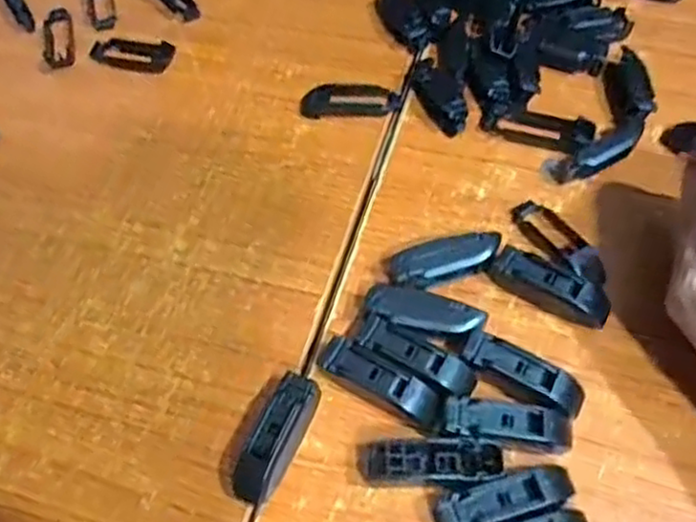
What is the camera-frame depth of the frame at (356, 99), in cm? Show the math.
Edge pixels: (300, 102), (399, 98)
Actual size across the line of sight ≈ 5.7 cm
Apparent size = √((399 − 300)² + (102 − 98)²) = 99 px
Focal length ≈ 710 px
Distance = focal length × actual size / apparent size = 710 × 5.7 / 99 = 40.9 cm
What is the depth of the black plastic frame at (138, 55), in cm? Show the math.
Edge pixels: (89, 53), (173, 57)
Actual size across the line of sight ≈ 5.3 cm
Apparent size = √((173 − 89)² + (57 − 53)²) = 84 px
Distance = focal length × actual size / apparent size = 710 × 5.3 / 84 = 44.8 cm
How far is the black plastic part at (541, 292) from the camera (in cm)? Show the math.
Edge pixels: (492, 260), (609, 313)
Actual size across the line of sight ≈ 6.0 cm
Apparent size = √((609 − 492)² + (313 − 260)²) = 128 px
Distance = focal length × actual size / apparent size = 710 × 6.0 / 128 = 33.3 cm
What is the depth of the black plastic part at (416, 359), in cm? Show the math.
Edge pixels: (361, 324), (475, 387)
Actual size across the line of sight ≈ 5.8 cm
Apparent size = √((475 − 361)² + (387 − 324)²) = 130 px
Distance = focal length × actual size / apparent size = 710 × 5.8 / 130 = 31.7 cm
